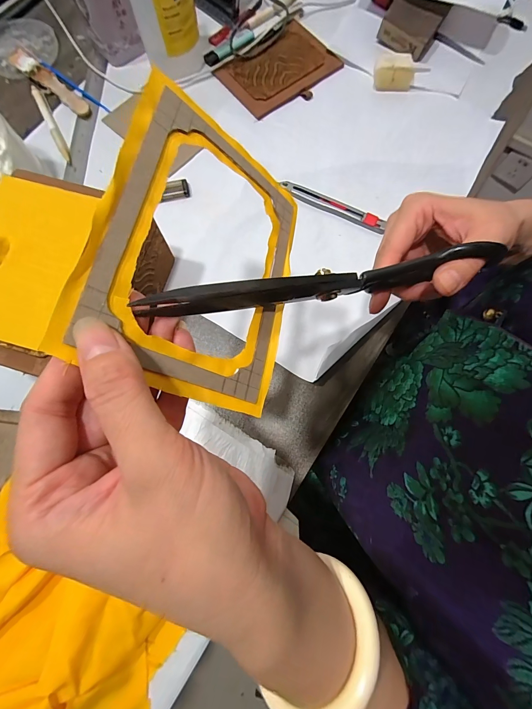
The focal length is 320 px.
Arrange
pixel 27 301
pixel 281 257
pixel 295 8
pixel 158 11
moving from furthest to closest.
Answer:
pixel 295 8 > pixel 158 11 > pixel 27 301 > pixel 281 257

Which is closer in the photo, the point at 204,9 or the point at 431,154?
the point at 431,154

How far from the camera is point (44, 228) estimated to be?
0.270 meters

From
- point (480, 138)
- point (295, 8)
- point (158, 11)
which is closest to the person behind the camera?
point (158, 11)

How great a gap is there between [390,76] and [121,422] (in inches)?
21.77

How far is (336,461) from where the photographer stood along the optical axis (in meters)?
0.306

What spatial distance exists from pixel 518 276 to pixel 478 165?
0.264 meters

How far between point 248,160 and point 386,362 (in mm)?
260

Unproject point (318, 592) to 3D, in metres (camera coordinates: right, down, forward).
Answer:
(0.026, 0.120, 0.159)

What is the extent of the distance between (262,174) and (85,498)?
0.642 feet

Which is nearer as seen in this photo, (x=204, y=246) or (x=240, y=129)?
(x=204, y=246)

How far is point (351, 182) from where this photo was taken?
40.5 cm

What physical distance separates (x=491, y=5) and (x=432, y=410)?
1.854 feet

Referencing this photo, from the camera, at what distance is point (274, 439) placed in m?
0.338

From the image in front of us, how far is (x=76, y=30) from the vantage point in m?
0.466

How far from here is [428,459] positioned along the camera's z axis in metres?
0.208

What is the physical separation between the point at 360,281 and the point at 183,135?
128mm

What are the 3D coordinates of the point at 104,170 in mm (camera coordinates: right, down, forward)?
(-214, -243, 416)

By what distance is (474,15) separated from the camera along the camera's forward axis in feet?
1.409

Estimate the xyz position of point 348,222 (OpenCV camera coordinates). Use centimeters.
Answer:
(10.3, -16.5, 39.3)

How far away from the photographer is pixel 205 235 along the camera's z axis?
15.00 inches

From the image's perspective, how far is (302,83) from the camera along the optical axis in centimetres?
43.9

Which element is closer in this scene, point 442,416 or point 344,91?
point 442,416
